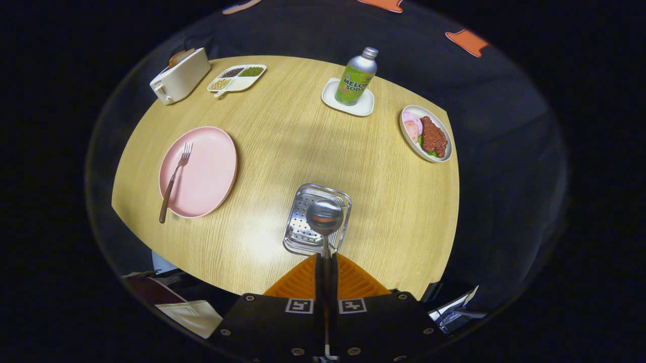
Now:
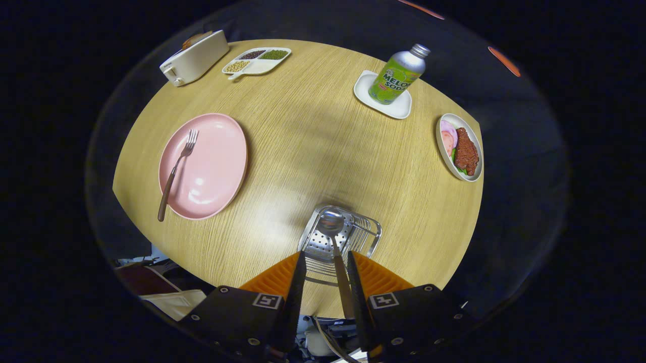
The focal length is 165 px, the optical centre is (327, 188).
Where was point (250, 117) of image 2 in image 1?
[236, 128]
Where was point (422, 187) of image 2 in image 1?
[394, 172]
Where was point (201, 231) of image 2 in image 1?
[199, 231]
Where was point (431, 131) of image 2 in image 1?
[395, 122]
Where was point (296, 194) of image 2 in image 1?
[280, 188]
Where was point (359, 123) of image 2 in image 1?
[328, 124]
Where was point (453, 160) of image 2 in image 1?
[420, 145]
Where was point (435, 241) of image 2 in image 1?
[419, 221]
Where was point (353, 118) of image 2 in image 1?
[323, 120]
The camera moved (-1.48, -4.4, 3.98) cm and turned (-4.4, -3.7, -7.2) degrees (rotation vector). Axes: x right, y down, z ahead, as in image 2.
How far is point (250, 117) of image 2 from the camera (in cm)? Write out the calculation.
In image 1: (236, 128)
Lens distortion: too large to triangulate
Depth by eye ≈ 25.4 cm
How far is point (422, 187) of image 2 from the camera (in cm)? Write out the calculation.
In image 1: (394, 172)
Lens distortion: too large to triangulate
Depth by eye ≈ 29.5 cm
